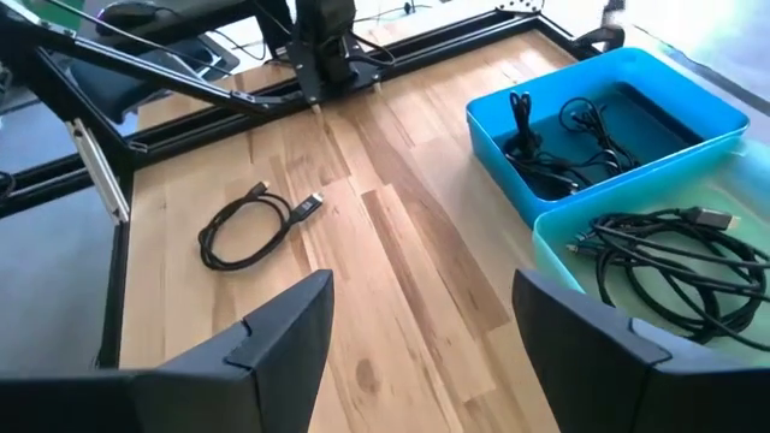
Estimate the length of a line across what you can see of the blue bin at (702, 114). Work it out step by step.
Physical size ~ 26.8 cm
Edges: (485, 166), (711, 93)
Size in pixels = sqrt((711 - 485)**2 + (166 - 93)**2) = 237 px
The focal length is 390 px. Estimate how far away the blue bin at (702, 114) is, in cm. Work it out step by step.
Distance from the camera = focal length * physical size / size in pixels = 390 * 26.8 / 237 = 44.1 cm
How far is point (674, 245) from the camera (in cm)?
40.7
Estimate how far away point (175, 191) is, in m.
0.583
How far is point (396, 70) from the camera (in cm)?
67.0
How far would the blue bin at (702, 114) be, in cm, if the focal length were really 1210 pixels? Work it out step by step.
Distance from the camera = focal length * physical size / size in pixels = 1210 * 26.8 / 237 = 136.8 cm
